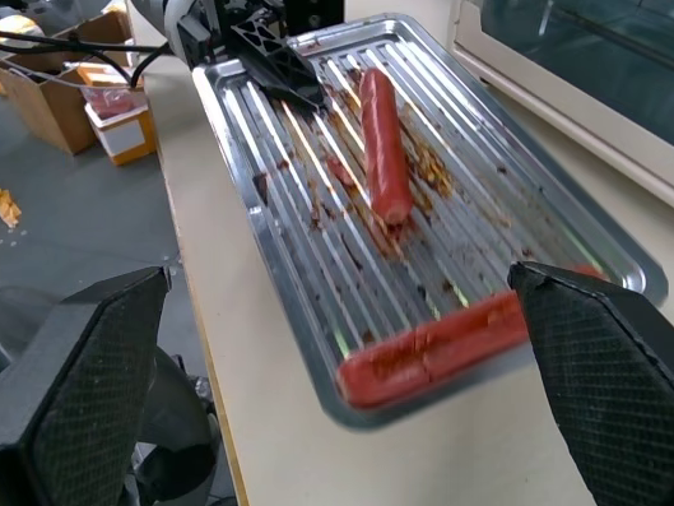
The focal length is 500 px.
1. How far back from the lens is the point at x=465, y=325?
Estimated at 19.3 centimeters.
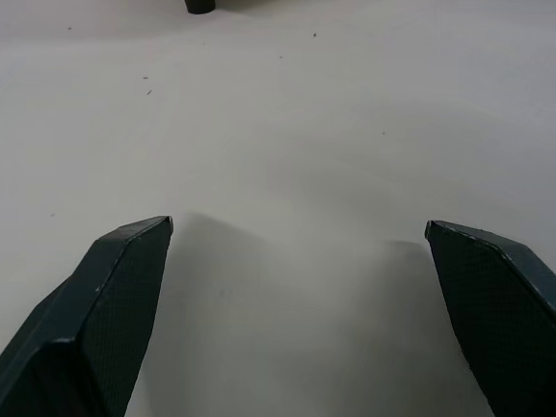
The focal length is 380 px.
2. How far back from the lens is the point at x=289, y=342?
Estimated at 9.5 centimeters.
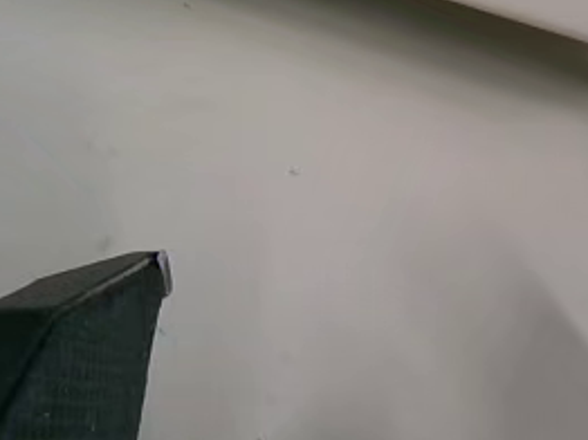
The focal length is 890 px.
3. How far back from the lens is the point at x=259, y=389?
Estimated at 13.3 centimeters.
